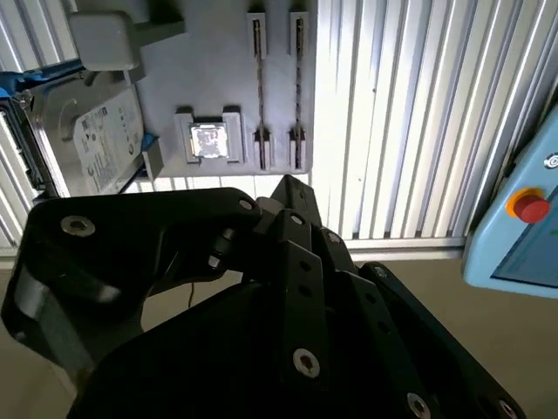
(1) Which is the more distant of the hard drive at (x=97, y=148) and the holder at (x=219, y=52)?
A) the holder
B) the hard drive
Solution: A
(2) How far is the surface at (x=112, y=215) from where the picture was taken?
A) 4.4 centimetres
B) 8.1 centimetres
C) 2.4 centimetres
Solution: B
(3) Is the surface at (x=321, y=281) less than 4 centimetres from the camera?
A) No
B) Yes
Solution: A
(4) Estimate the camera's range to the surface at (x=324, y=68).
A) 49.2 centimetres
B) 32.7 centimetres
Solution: B
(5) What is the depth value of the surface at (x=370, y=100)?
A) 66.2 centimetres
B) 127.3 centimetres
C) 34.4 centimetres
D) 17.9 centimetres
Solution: C
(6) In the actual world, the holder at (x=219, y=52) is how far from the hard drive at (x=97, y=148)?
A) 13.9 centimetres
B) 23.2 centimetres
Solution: A
